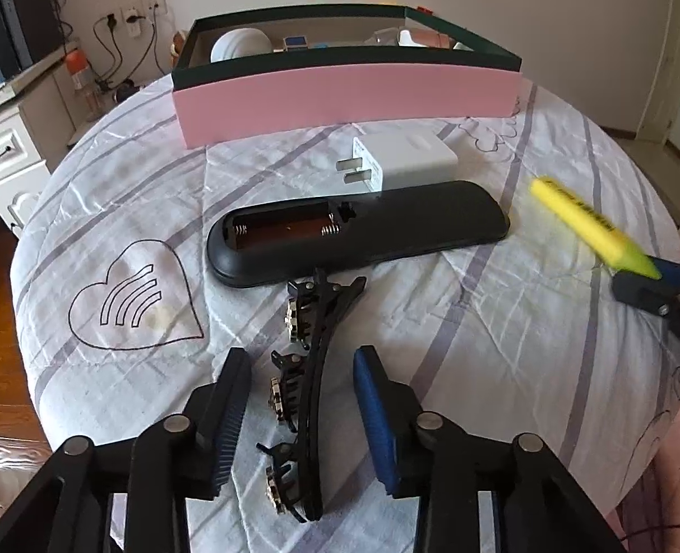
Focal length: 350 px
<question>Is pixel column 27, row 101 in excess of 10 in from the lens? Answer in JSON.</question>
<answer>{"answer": true}</answer>
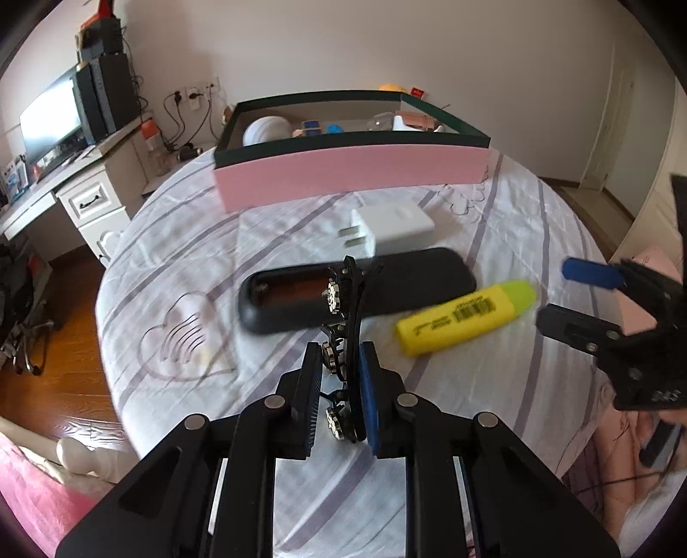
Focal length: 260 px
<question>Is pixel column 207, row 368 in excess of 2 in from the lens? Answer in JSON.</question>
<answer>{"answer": true}</answer>
